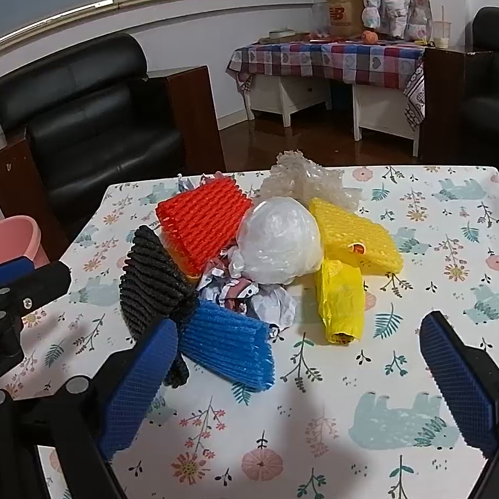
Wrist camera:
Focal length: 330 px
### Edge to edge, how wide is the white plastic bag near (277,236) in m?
0.056m

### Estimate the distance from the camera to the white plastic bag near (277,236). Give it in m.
0.212m

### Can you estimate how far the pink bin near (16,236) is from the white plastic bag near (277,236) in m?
0.408m

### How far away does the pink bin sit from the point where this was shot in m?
0.341m

